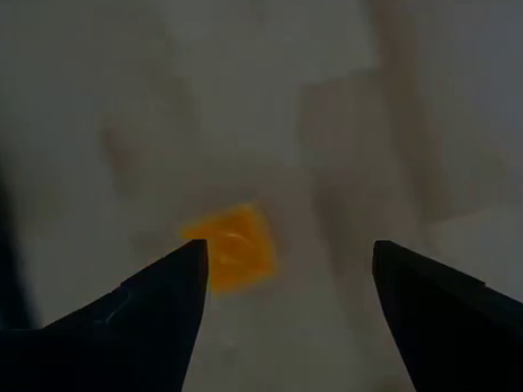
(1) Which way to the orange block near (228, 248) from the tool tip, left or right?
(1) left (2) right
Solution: (1)
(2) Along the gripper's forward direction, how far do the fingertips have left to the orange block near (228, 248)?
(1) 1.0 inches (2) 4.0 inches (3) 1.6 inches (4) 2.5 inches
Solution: (3)
